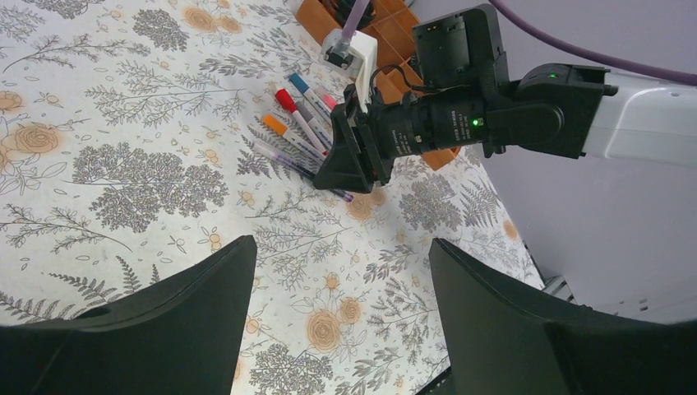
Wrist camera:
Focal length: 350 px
lateral offset of the grey pen cap at pixel <303, 110> from the gripper fingers?
[a] right by 6cm
[b] left by 6cm
b
What's the distance from my viewpoint to the orange cap at pixel <272, 123>?
[a] 20cm
[b] 44cm
[c] 30cm
[d] 14cm
b
Distance from the end of the fingers to the purple pen at pixel <274, 155>, please.
[a] 53cm
[b] 93cm
[c] 30cm
[d] 165cm
c
